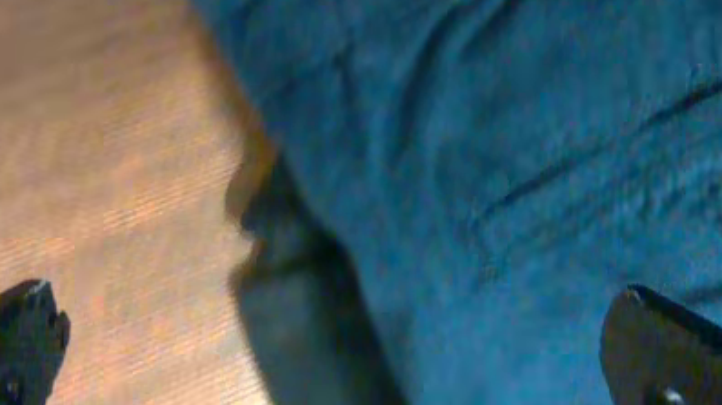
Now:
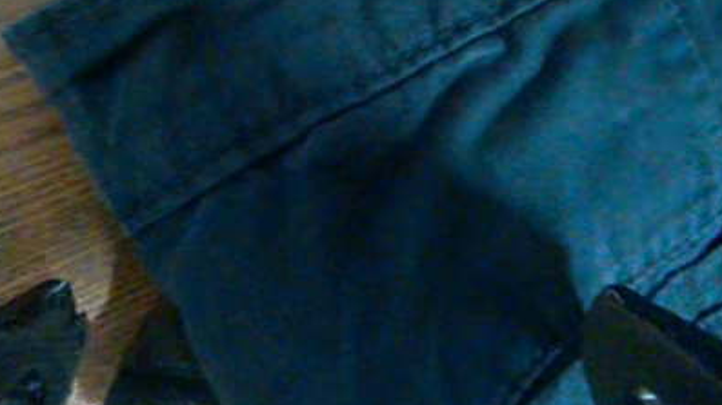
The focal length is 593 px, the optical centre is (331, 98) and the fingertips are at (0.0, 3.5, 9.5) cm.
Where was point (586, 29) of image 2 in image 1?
out of view
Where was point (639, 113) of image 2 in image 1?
[574, 30]
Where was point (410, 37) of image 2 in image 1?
out of view
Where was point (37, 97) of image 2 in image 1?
[204, 35]
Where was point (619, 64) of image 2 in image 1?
out of view
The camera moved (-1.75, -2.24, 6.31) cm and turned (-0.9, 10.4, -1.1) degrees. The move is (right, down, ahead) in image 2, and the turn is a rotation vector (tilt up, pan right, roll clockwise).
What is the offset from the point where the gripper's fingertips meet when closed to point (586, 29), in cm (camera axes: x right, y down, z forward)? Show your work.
In image 1: out of view, so can't triangulate
Depth ≈ 10.5 cm
Right of the camera = (x − centre x) × depth ÷ focal length = (586 − 331) × 10.5 ÷ 593 = 4.5 cm
Down from the camera = (y − centre y) × depth ÷ focal length = (29 − 98) × 10.5 ÷ 593 = -1.2 cm
Offset = (right, down, depth) − fingertips = (4.5, -1.2, 10.5) − (0.0, 3.5, 9.5) = (4.5, -4.7, 1.0) cm
Between the fingers? no
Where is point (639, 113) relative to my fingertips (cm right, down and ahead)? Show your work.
In image 1: (574, 30)
Lens distortion: small
With the camera's turn undone = (574, 30) rotated by (0.9, -10.4, 1.1) degrees = (457, 28)
Parallax in x = 457 − 639 = -182 px
Pixels from centre = 457 − 331 = 126 px
Depth = (focal length × move right − pixels from centre × move ahead) ÷ parallax = (593 × (-1.75) − 126 × 6.31) ÷ (-182) = (-1037.75 − 795.06) ÷ (-182) = -1832.81 ÷ (-182) = 10.1 cm
Right of the camera = (x − centre x) × depth ÷ focal length = (639 − 331) × 10.1 ÷ 593 = 5.2 cm
Down from the camera = (y − centre y) × depth ÷ focal length = (113 − 98) × 10.1 ÷ 593 = 0.3 cm
Offset = (right, down, depth) − fingertips = (5.2, 0.3, 10.1) − (0.0, 3.5, 9.5) = (5.2, -3.2, 0.6) cm
Between the fingers? no
